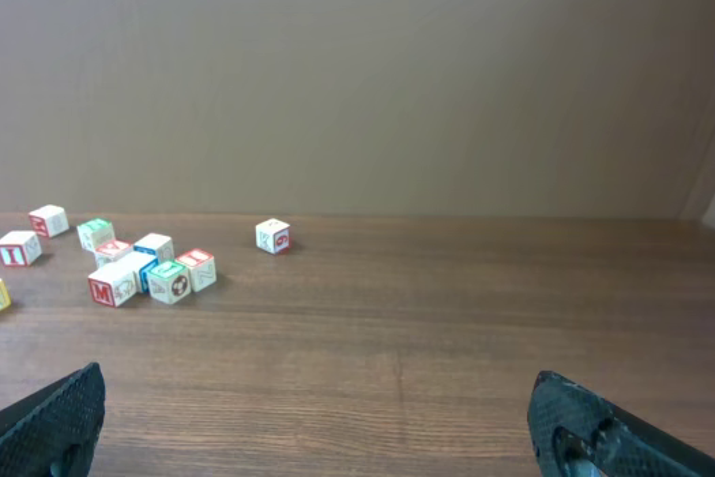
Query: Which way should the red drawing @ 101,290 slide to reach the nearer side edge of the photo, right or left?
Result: Left
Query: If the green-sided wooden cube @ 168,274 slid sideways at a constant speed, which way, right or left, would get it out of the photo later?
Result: Right
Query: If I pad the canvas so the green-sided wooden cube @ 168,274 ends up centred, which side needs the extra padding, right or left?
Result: Left
